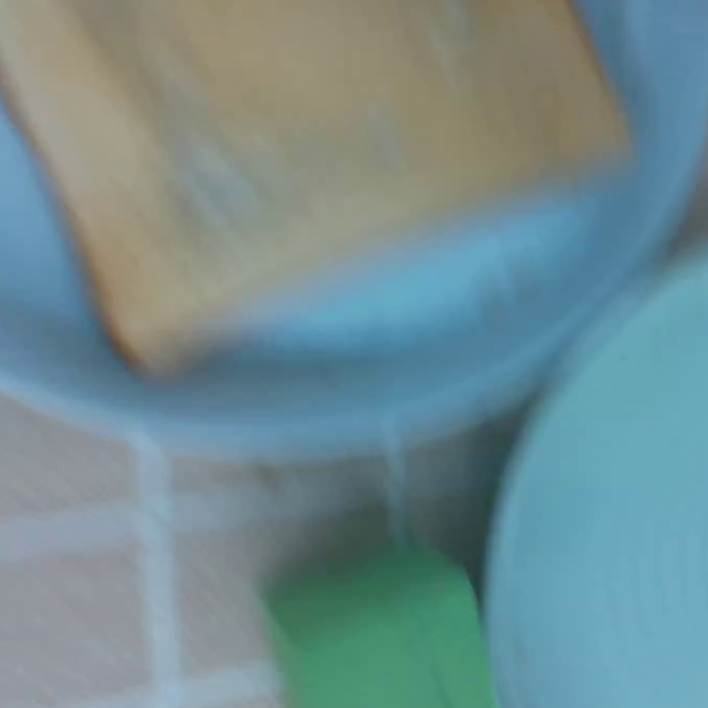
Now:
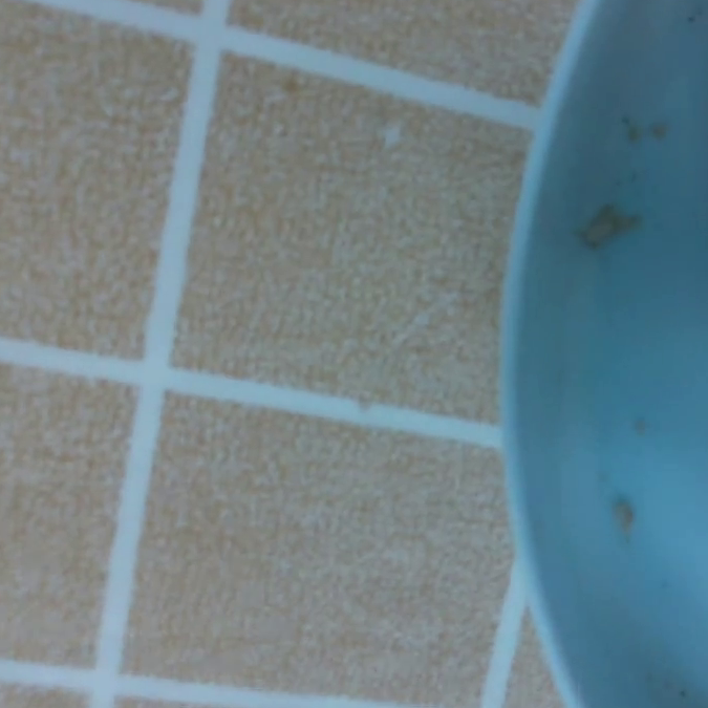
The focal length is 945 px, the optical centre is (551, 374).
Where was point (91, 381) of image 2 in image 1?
out of view
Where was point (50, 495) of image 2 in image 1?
out of view
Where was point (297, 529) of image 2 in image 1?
out of view
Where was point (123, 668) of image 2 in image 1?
out of view
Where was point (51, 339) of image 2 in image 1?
out of view
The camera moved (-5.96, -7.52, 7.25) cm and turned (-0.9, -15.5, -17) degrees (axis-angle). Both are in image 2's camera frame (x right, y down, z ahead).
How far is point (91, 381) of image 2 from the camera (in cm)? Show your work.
In image 1: out of view, so can't triangulate
Estimated depth ≈ 10.9 cm
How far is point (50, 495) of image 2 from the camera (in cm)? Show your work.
In image 1: out of view, so can't triangulate
Estimated depth ≈ 11.1 cm
